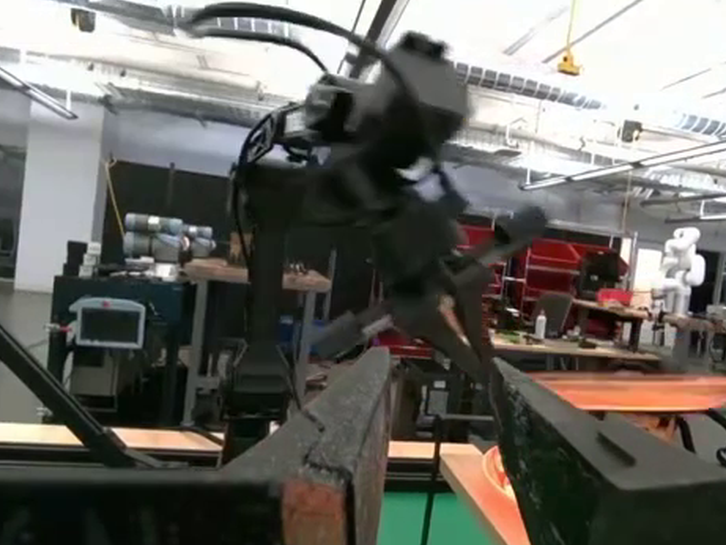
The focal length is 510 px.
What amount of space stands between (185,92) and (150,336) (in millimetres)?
2920

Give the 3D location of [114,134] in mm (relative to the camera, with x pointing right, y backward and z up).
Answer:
(-2360, -4916, 1307)

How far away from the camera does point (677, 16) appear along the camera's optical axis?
331.3 centimetres

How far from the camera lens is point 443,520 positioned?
0.59 meters

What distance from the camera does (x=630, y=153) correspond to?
4.86m

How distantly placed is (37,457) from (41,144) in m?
5.15

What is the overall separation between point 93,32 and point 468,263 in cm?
492.5

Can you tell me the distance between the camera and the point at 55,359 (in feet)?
8.38

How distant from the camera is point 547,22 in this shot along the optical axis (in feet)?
11.46

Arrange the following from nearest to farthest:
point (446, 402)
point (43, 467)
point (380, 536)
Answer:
point (380, 536) → point (43, 467) → point (446, 402)

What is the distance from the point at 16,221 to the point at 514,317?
4.50m

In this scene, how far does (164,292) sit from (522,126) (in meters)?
3.64

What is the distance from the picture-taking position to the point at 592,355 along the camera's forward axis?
309.3cm

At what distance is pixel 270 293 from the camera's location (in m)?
0.63

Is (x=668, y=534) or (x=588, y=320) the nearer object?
(x=668, y=534)

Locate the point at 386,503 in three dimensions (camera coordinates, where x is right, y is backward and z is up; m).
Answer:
(0.029, -0.619, -0.284)

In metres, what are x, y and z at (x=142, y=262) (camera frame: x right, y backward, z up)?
(-1.137, -2.670, 0.052)

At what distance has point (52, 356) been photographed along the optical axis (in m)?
2.56

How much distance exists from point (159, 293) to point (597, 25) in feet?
10.84

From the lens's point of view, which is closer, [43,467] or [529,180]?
[43,467]

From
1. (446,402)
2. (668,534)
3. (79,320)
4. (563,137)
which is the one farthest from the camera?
(563,137)

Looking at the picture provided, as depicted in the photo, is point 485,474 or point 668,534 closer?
point 668,534

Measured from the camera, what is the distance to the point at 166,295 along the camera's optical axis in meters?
2.59
